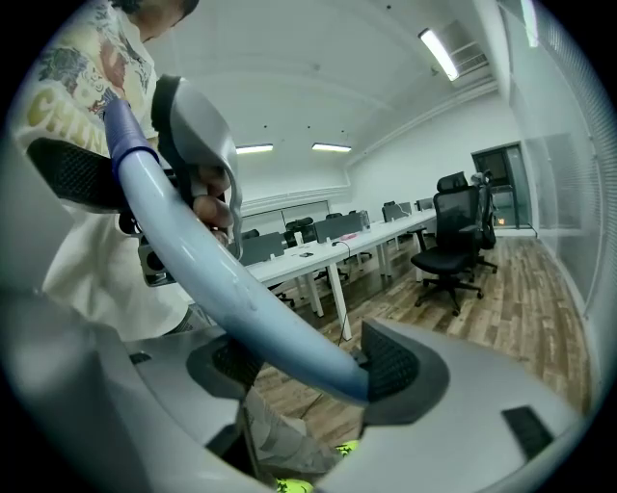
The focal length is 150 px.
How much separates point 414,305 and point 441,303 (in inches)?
10.95

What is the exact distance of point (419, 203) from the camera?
251.5 centimetres

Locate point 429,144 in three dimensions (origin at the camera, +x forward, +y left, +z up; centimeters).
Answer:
(245.2, -281.3, 250.6)

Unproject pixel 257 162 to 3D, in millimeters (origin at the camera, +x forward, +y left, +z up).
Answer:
(3668, 1560, 2507)

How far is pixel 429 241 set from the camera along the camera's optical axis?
279.5 centimetres

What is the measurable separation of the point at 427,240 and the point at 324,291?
2765 mm

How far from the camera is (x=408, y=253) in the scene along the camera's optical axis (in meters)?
2.718

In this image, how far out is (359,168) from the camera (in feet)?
14.792

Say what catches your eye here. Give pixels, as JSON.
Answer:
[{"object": "pale pole", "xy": [222, 279]}]

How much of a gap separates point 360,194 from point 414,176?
199.9cm

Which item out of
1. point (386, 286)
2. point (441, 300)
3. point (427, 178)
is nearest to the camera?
point (441, 300)

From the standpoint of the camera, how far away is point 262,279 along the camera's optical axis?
2.780 feet

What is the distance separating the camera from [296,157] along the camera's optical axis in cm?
410.6

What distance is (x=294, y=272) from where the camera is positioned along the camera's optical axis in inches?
35.81

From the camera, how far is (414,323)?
1.045m

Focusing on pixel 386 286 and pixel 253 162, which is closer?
pixel 386 286

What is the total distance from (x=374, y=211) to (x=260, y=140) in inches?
157.99

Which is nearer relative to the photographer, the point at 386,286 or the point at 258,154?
the point at 386,286
